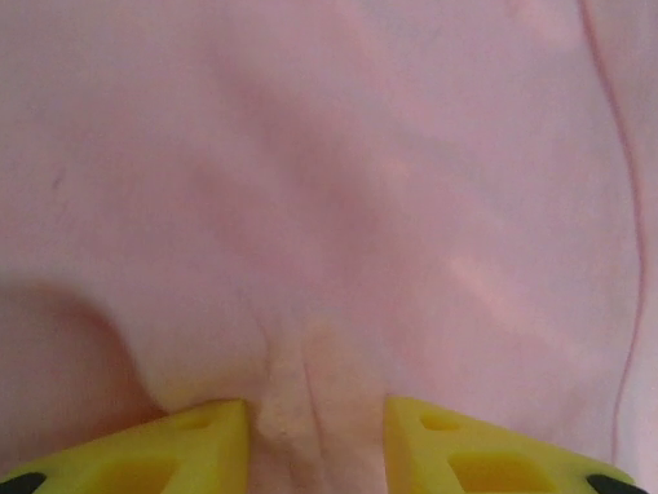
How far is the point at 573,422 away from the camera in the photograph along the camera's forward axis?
14.7 centimetres

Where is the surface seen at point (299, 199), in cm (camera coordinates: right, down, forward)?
(-0.6, -1.0, 10.4)

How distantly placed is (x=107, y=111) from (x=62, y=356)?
0.044 metres

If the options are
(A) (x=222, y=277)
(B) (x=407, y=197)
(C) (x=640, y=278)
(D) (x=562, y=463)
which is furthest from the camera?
(C) (x=640, y=278)

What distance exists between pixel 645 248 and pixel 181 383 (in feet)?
0.529

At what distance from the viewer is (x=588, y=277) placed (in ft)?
0.513

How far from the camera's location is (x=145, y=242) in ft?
0.300

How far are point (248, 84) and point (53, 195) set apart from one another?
0.139ft

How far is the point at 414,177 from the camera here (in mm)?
119

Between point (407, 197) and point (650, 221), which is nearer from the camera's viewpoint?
point (407, 197)

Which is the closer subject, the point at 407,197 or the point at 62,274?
the point at 62,274

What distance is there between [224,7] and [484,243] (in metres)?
0.081

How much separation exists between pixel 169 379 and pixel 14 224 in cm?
3.7

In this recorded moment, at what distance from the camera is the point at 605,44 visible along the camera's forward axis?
165 millimetres

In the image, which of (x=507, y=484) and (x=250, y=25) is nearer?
(x=507, y=484)

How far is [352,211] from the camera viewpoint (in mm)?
111

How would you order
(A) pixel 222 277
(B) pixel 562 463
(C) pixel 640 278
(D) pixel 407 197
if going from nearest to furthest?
(B) pixel 562 463, (A) pixel 222 277, (D) pixel 407 197, (C) pixel 640 278

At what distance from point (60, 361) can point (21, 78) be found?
0.159 feet

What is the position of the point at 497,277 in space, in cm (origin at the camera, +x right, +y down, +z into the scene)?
(4.2, 0.8, 13.0)

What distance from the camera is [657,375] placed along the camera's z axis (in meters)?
0.176

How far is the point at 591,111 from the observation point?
0.163 m

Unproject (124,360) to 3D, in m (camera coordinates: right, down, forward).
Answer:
(-0.036, 0.020, 0.087)

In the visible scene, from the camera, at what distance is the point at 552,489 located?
62 millimetres
